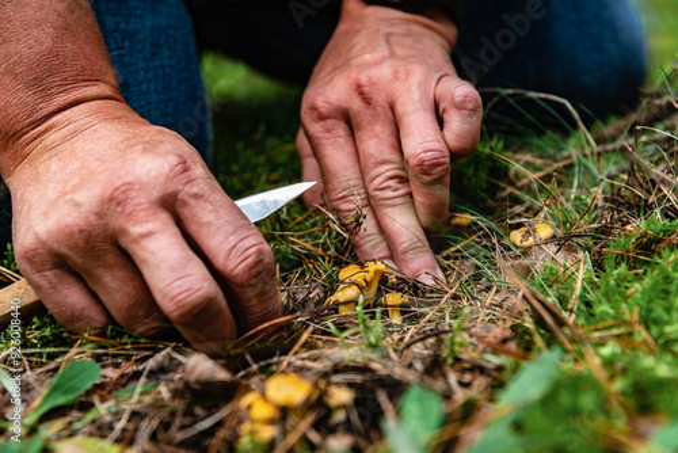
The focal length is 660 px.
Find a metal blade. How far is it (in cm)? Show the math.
Pixel: (270, 201)
Edges: (242, 210), (315, 183)
Span in pixels = √((315 − 242)² + (210 − 183)²) = 78 px
True span ≈ 4.4 cm
Depth = focal length × true span ÷ span in pixels = 660 × 4.4 ÷ 78 = 37.2 cm
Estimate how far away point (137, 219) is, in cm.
30.1
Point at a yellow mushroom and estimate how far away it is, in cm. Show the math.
Pixel: (358, 285)
Edges: (330, 304), (383, 263)
Span in pixels = √((383 − 330)² + (304 − 263)²) = 67 px
True span ≈ 3.5 cm
Depth = focal length × true span ÷ span in pixels = 660 × 3.5 ÷ 67 = 34.5 cm
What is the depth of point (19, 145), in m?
0.343
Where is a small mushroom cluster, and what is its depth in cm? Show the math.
Pixel: (288, 404)
Edges: (240, 425), (349, 388)
Span in pixels = √((349 − 240)² + (425 − 388)²) = 115 px
True span ≈ 4.3 cm
Depth = focal length × true span ÷ span in pixels = 660 × 4.3 ÷ 115 = 24.7 cm
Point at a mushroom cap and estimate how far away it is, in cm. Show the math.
Pixel: (288, 389)
Edges: (263, 391), (313, 389)
Span in pixels = √((313 − 263)² + (391 − 389)²) = 50 px
True span ≈ 1.9 cm
Depth = focal length × true span ÷ span in pixels = 660 × 1.9 ÷ 50 = 25.1 cm
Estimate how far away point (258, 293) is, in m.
0.315
